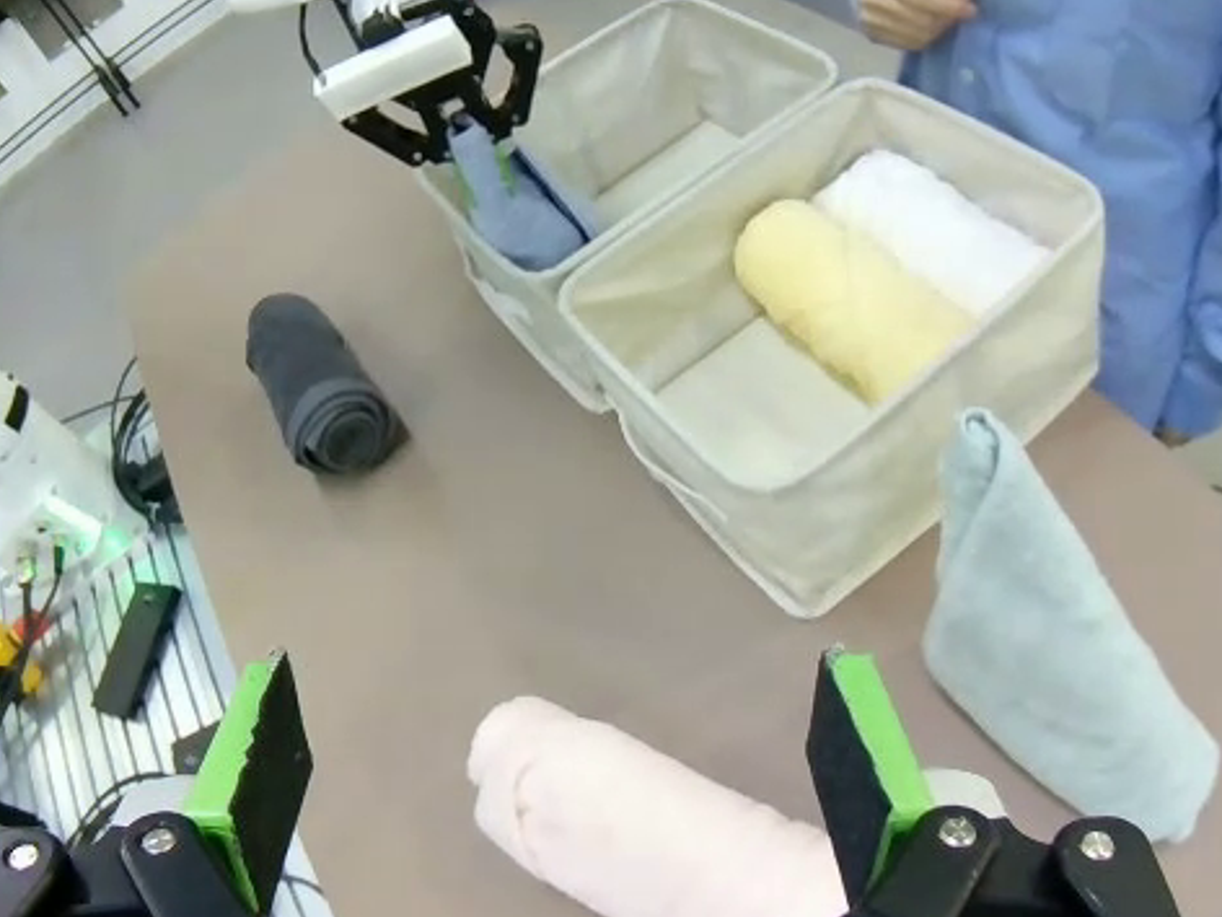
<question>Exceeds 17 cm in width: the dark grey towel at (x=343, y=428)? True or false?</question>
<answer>false</answer>
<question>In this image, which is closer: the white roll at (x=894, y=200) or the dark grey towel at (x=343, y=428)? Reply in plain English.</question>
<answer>The white roll is nearer.</answer>
